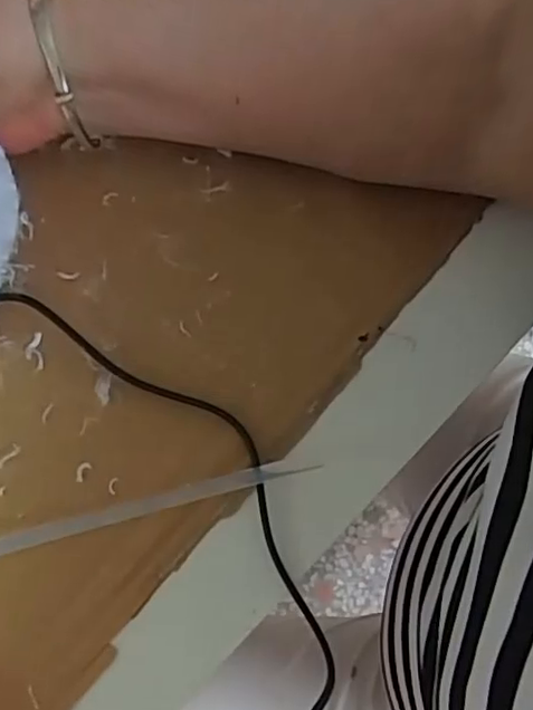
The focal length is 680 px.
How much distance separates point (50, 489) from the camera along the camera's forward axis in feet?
0.992

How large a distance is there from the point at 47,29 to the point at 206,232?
0.342 feet

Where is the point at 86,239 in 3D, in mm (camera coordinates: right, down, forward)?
(-88, -54, 344)

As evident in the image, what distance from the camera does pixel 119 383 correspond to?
0.315 meters

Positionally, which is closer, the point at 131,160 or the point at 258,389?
the point at 258,389

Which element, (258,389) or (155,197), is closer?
(258,389)

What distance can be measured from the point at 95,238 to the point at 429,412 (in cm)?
21.0

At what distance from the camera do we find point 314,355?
326 mm

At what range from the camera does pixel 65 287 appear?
1.102ft

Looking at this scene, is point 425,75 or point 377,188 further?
point 377,188

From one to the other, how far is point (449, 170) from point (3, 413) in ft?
0.777

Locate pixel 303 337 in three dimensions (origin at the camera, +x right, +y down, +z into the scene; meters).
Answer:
(0.018, -0.007, 0.330)

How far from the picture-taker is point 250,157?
0.350 meters

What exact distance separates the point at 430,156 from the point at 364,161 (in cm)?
3.0

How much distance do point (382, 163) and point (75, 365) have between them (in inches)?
6.76

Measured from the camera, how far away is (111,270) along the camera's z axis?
13.33 inches

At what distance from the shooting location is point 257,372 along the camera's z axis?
1.056ft

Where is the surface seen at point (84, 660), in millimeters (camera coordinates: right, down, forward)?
(-79, 133, 280)

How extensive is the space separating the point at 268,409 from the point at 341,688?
25.7cm

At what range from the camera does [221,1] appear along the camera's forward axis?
1.020 ft

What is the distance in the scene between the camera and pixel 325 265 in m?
0.339
